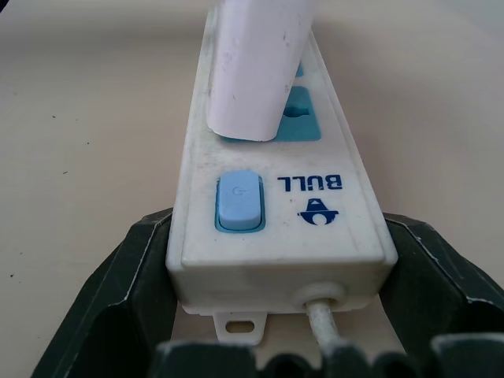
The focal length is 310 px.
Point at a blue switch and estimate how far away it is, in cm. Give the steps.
Location: (239, 196)
Opposite edges: (217, 200), (261, 200)
Size in pixels = 261 - 217 = 44 px
Real size ≈ 1.1 cm
Distance = focal length · real size / size in pixels = 310 · 1.1 / 44 = 7.8 cm
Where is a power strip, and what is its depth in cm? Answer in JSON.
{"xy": [323, 244], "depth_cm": 7.3}
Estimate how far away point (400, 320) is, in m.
0.075
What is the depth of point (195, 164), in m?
0.090
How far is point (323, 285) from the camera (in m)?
0.075
